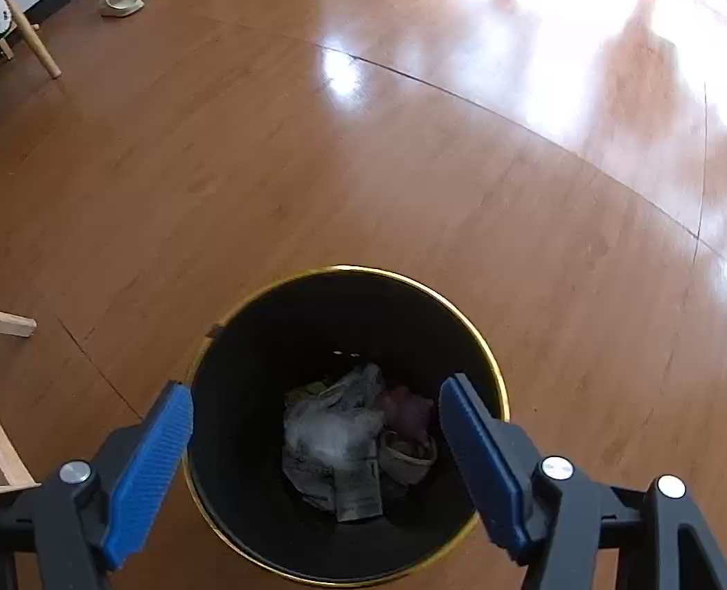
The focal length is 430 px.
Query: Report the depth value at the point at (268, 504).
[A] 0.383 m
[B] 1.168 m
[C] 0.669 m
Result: A
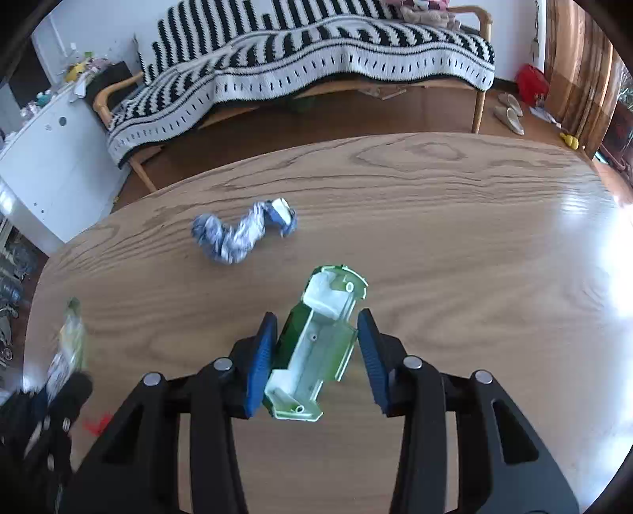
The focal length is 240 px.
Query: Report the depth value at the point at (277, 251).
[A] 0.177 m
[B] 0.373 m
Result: A
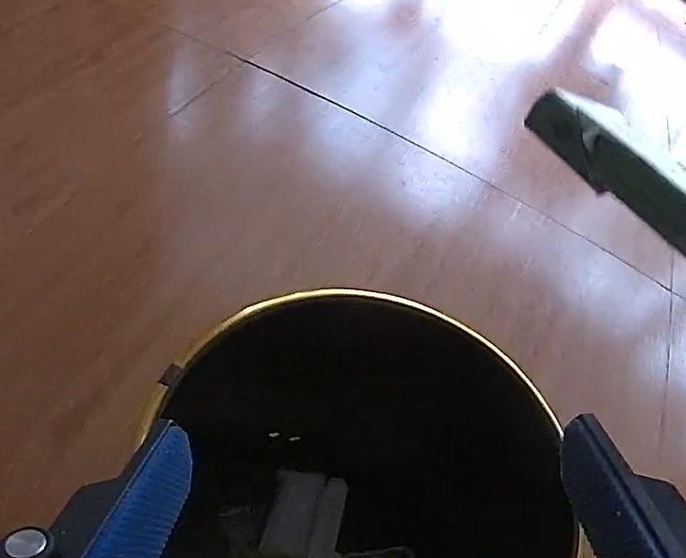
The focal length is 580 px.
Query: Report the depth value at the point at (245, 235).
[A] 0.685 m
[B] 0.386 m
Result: A
